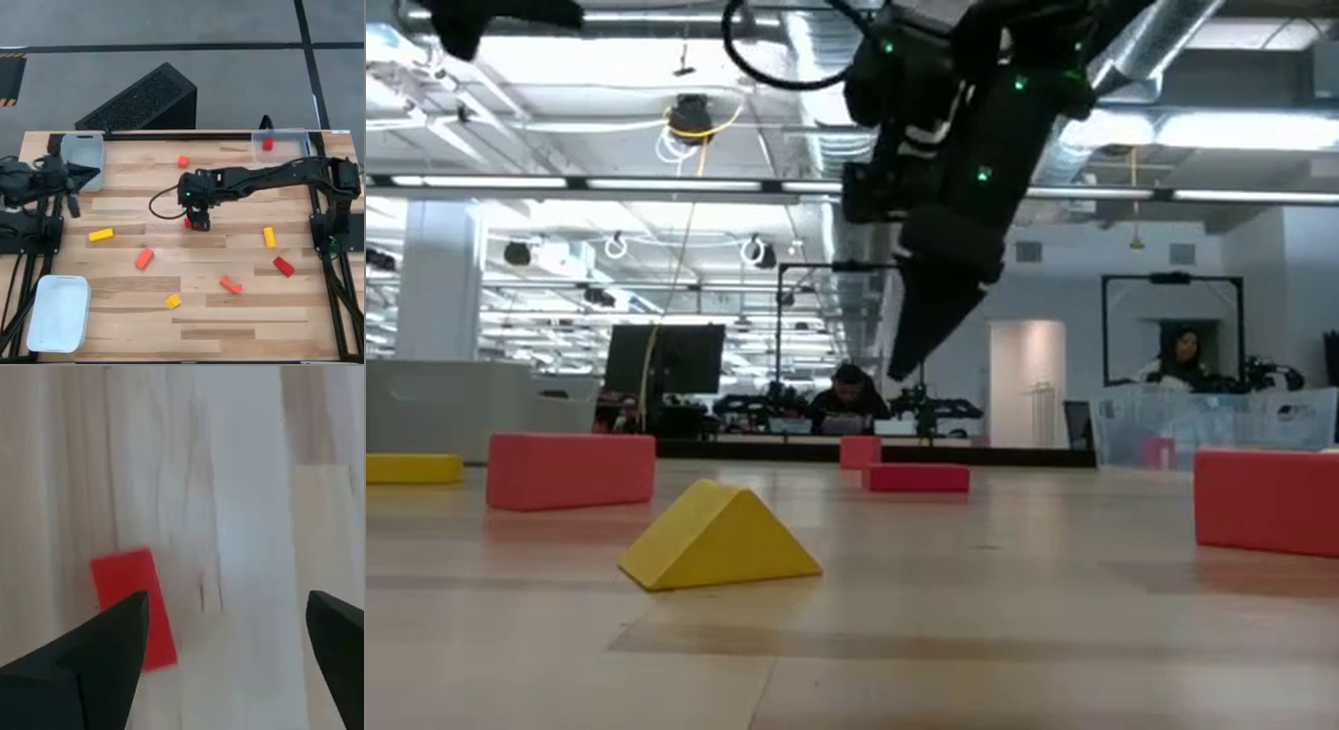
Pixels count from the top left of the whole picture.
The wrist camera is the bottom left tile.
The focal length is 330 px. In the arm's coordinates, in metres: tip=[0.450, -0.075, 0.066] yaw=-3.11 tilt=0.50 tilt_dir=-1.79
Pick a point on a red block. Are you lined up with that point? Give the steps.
Red block: at (122, 576)
Spot straight below the gripper: (202, 599)
Error right in the image ~ -0.042 m
Error up in the image ~ 0.011 m
Image right, in the arm's axes = (cos(yaw), sin(yaw)) = (cos(-3.11), sin(-3.11)) = (-1.000, -0.032)
Image up, in the arm's axes = (-sin(yaw), cos(yaw)) = (0.032, -1.000)
Move = error right * image right + error up * image up = -0.042 * (-1.000, -0.032) + 0.011 * (0.032, -1.000) = (0.042, -0.010) m
New position = tip + move = (0.450, -0.075) + (0.042, -0.010) = (0.492, -0.085) m
Length of the move = sqrt(0.042**2 + (-0.010)**2) = 0.043 m
Lined up (within 0.02 m)? 0.043 >= 0.02, so no
